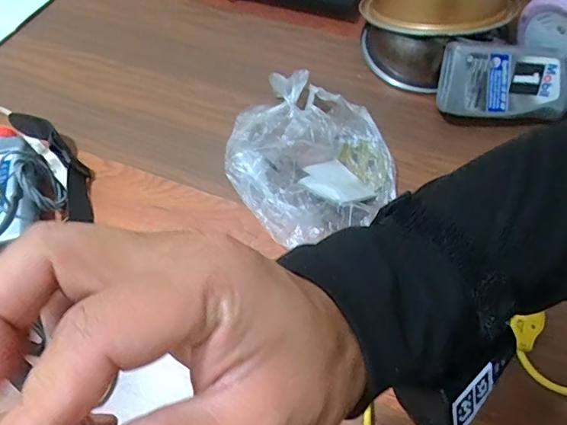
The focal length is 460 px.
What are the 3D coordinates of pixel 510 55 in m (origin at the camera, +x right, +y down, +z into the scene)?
(0.292, -0.203, 0.595)

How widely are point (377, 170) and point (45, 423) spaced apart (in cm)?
61.3

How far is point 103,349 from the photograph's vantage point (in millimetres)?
107

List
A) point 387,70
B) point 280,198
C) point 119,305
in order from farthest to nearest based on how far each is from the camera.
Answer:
1. point 387,70
2. point 280,198
3. point 119,305

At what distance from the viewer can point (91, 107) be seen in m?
0.831

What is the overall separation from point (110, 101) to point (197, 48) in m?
0.188

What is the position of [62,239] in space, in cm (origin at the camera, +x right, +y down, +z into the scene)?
(-6.1, 0.7, 12.7)

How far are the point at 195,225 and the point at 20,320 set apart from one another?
57.0cm

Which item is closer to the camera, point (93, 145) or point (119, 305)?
point (119, 305)

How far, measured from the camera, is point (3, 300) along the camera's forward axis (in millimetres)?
119

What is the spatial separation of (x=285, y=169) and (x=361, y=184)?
11.3 cm

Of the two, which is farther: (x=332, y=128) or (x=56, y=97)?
(x=56, y=97)

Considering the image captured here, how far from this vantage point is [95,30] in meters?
0.915

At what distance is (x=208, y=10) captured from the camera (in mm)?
878

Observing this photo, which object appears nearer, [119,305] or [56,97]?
[119,305]

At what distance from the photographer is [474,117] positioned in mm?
681

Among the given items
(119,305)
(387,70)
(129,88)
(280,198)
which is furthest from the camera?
(129,88)

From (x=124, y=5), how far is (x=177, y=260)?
960 millimetres

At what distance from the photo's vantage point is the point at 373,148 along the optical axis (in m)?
0.678

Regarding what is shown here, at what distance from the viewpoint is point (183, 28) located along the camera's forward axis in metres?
0.887

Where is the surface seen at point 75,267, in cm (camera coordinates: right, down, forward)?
(-5.7, 1.5, 12.7)

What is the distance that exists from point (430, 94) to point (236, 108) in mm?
313

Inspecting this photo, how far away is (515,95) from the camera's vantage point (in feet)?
2.103
